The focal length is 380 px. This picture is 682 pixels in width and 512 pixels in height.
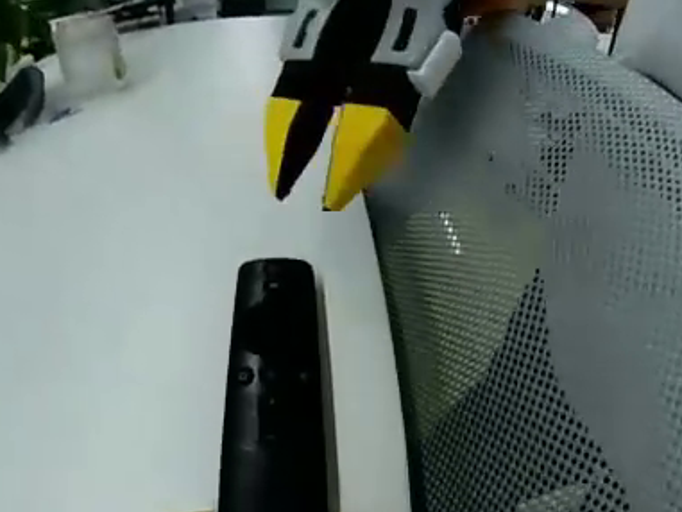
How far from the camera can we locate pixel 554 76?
165mm

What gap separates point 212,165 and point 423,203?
16.6 cm

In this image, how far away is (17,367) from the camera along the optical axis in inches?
5.33

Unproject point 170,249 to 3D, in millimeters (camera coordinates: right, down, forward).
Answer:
(-100, -6, 210)

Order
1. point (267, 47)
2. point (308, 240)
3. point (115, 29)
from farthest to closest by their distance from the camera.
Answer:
point (267, 47) > point (115, 29) > point (308, 240)

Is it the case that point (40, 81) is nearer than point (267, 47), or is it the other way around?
point (40, 81)

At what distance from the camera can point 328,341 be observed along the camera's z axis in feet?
0.57

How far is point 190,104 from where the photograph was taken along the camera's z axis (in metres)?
0.40

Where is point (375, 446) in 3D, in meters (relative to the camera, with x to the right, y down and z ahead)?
(0.016, 0.075, 0.137)

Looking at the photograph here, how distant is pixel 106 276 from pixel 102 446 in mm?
105

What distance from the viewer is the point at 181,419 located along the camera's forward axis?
13.4 centimetres

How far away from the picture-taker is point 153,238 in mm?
216

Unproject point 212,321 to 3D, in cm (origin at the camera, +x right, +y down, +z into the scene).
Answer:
(-6.2, 3.1, 17.4)

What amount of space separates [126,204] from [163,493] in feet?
0.67

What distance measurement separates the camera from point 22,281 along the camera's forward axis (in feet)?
0.59

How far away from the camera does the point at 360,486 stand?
0.12 m

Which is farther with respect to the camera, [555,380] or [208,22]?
[208,22]

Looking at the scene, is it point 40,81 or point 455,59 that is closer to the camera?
point 455,59

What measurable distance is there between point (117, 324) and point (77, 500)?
9.1 cm

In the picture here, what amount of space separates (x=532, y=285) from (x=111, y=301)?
0.706 feet

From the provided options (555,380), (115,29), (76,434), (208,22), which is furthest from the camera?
(208,22)

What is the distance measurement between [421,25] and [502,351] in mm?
152

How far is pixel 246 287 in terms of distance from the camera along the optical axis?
6.65 inches
